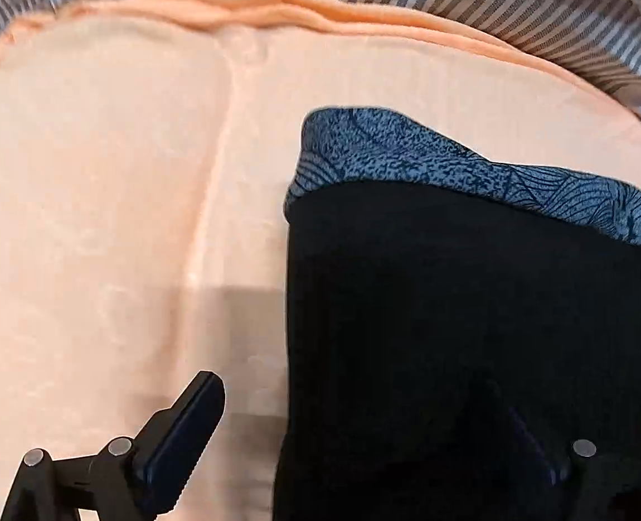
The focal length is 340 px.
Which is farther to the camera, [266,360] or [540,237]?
[266,360]

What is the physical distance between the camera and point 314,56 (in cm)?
21.4

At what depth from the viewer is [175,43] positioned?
20.1 cm

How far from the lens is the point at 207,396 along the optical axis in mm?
96

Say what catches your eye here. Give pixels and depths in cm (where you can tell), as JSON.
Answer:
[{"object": "blue-grey leaf-patterned waistband", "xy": [494, 178]}, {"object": "peach-orange bed sheet", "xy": [69, 232], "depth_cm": 16.6}]

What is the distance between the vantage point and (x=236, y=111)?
7.98 inches

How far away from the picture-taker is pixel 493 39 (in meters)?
0.215

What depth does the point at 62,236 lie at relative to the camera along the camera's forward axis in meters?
0.165

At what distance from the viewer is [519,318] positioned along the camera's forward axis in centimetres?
11.9

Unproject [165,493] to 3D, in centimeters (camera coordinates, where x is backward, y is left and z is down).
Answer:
(-6.4, 4.0, 5.6)

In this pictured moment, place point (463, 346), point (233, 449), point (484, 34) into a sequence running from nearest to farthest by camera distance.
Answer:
point (463, 346)
point (233, 449)
point (484, 34)

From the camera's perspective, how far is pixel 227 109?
20.2 cm

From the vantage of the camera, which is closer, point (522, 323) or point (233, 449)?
point (522, 323)

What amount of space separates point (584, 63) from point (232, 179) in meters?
0.331

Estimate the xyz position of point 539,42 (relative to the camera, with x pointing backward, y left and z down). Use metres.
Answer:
(-0.212, -0.187, -0.199)

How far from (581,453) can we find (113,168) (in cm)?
25.2

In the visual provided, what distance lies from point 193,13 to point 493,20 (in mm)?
238

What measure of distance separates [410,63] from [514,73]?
9.0 centimetres
